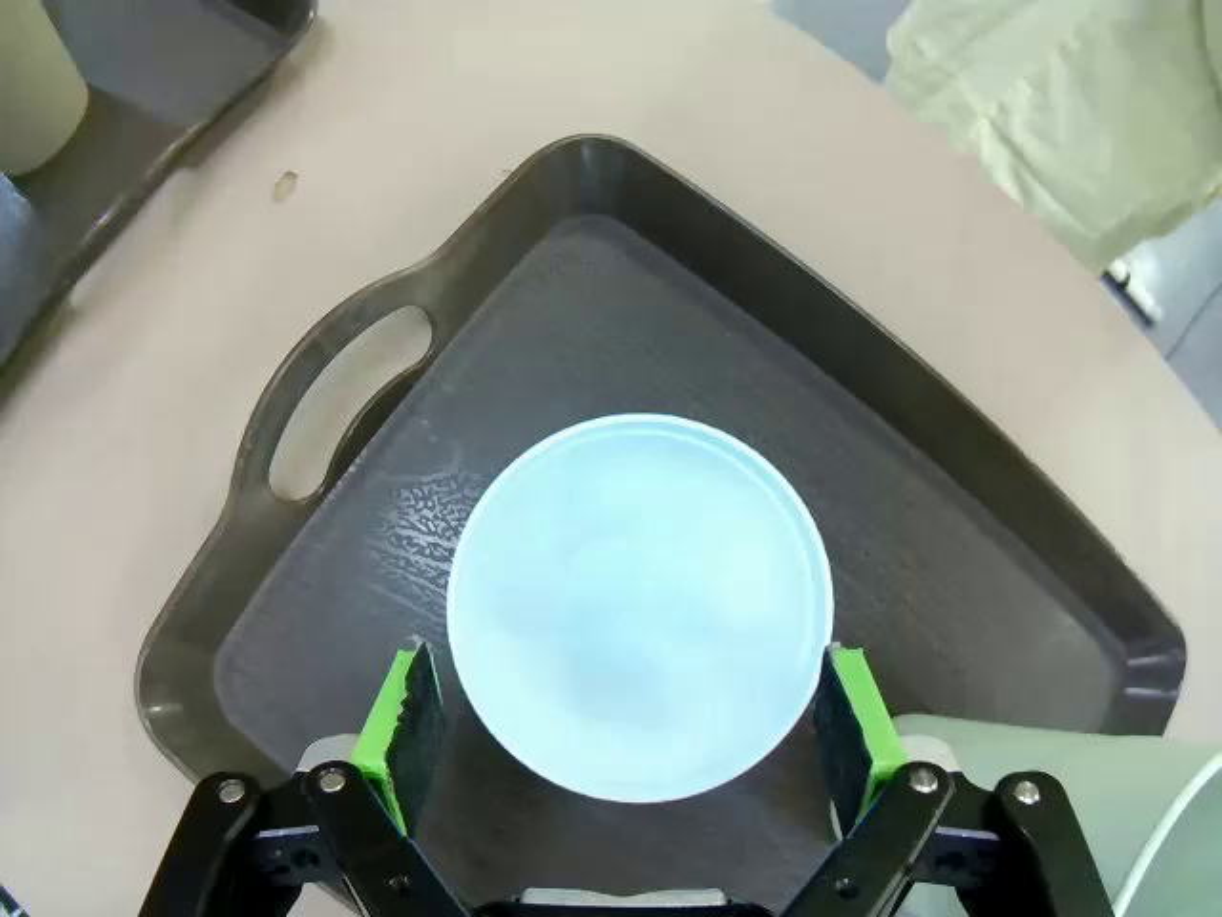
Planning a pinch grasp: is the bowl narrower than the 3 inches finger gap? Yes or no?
No.

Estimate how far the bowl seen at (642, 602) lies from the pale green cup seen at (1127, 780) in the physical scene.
5.4 inches.

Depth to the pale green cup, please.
4.6 inches.

